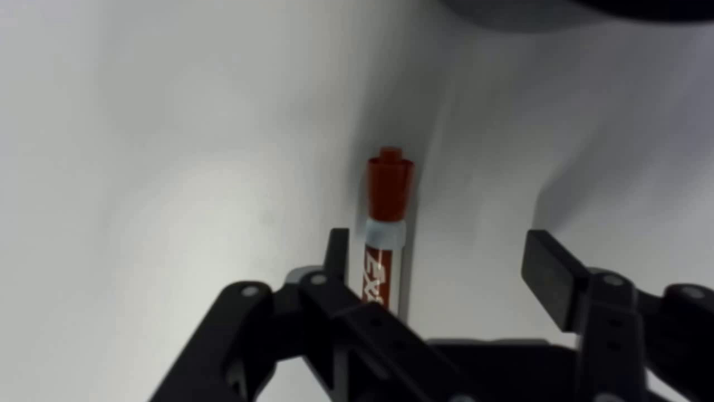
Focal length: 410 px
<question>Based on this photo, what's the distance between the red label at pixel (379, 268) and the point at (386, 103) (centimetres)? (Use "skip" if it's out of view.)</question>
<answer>7.0 cm</answer>
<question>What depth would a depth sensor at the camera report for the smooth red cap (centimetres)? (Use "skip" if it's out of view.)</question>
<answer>16.4 cm</answer>
